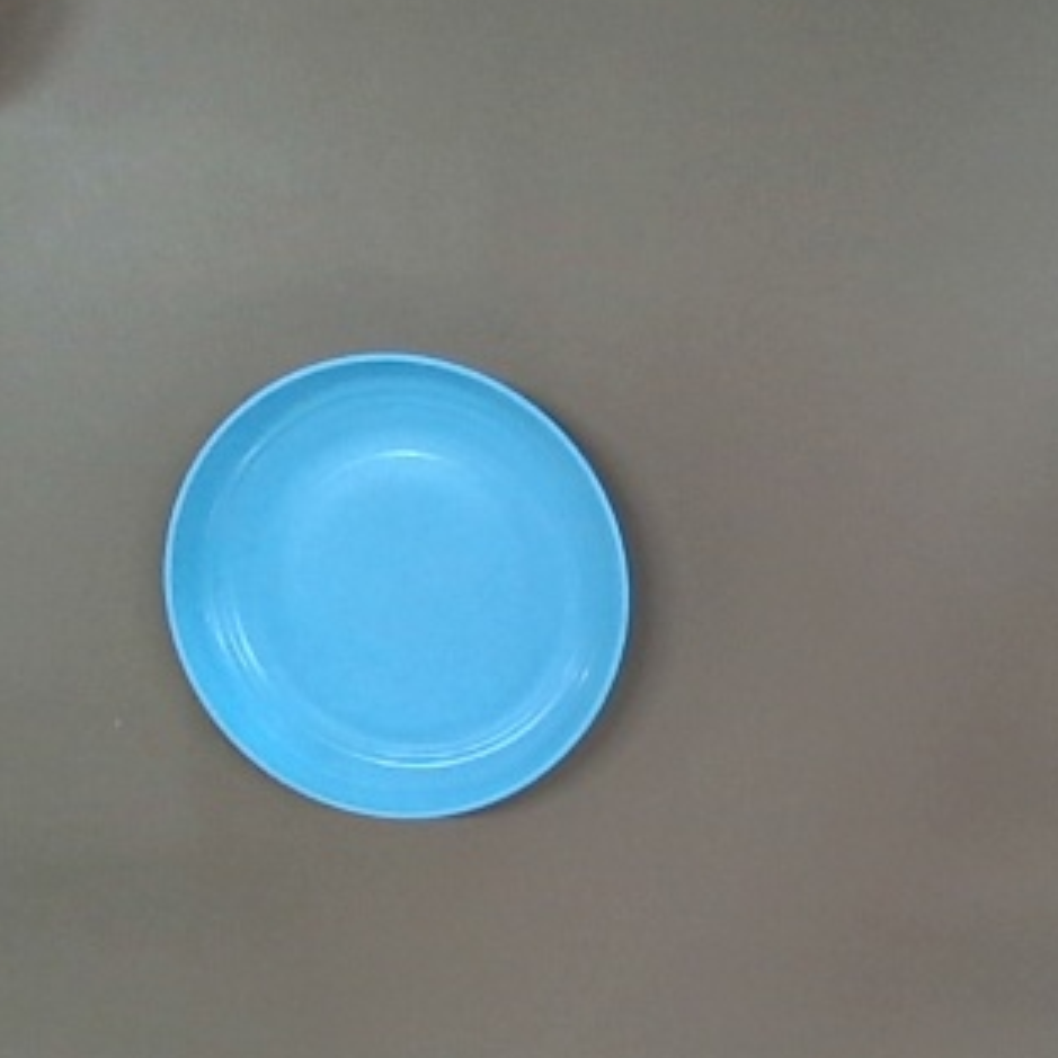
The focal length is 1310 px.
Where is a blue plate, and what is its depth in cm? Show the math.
Position in the image: (397, 549)
Opposite edges: (167, 586), (627, 586)
Size in pixels = 627 - 167 = 460 px
Real size ≈ 19.8 cm
Distance = focal length × real size / size in pixels = 1310 × 19.8 / 460 = 56.4 cm
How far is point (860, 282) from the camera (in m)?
0.55
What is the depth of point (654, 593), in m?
0.58
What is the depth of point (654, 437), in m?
0.57
